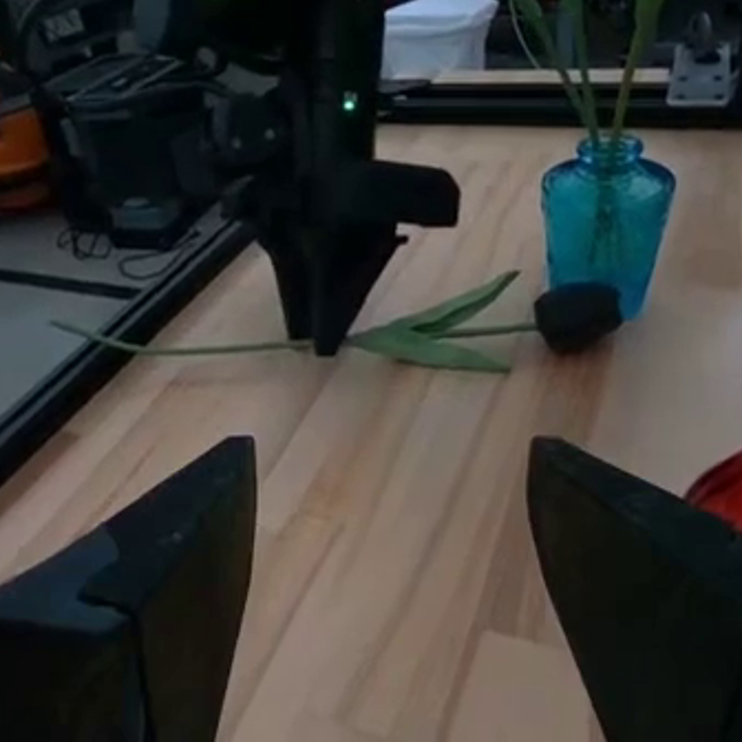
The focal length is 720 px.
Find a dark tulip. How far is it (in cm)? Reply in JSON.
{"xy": [579, 314], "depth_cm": 38.7}
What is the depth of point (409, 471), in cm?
34.4
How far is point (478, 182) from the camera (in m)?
0.597
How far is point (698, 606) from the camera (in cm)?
6.6
